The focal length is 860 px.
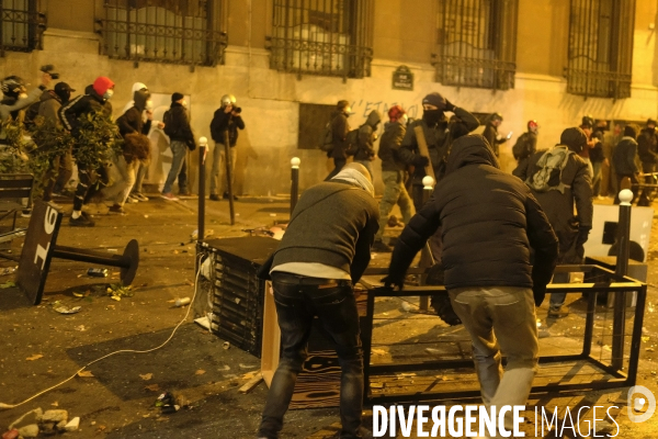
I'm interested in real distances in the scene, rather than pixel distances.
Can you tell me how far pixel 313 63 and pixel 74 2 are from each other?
16.5 feet

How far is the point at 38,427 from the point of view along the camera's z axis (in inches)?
198

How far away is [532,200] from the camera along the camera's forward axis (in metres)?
4.77

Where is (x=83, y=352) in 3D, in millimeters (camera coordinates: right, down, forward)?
(-1850, 1006, 6480)

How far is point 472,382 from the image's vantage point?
6.22 m

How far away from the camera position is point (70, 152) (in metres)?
10.3

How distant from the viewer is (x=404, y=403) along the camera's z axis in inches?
220

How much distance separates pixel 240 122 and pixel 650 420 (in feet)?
37.5

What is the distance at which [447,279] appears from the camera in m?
4.70

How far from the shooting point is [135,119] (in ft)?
43.5

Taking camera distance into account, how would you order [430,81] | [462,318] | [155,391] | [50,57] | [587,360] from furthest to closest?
[430,81] → [50,57] → [587,360] → [155,391] → [462,318]

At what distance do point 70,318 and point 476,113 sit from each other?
14.1 metres

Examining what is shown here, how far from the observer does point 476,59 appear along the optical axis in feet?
65.1

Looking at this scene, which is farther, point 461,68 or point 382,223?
point 461,68

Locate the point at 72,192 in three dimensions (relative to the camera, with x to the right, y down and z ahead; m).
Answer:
(-4.37, -0.46, 14.66)

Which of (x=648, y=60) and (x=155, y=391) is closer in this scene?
(x=155, y=391)

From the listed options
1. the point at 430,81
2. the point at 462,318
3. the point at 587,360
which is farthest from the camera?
the point at 430,81

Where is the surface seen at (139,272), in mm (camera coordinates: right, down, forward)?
(-2018, 567, 9156)

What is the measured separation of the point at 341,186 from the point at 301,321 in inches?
31.7

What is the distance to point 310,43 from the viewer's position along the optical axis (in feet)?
59.2

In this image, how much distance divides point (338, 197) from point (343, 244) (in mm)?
278

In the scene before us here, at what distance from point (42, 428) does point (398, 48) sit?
591 inches
